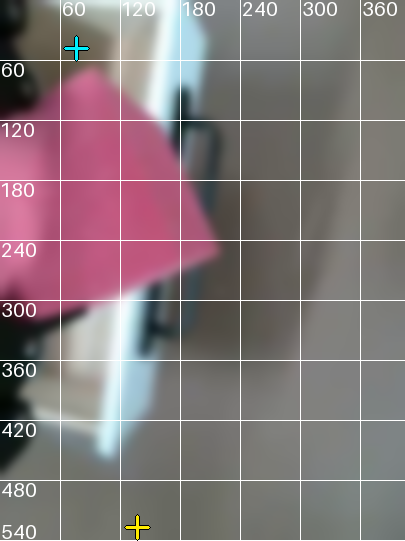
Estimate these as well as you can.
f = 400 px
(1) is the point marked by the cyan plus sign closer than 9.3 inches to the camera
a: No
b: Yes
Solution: a
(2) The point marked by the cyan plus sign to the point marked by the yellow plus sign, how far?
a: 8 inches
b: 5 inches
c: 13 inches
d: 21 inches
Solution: d
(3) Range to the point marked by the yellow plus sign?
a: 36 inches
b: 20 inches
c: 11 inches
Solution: b
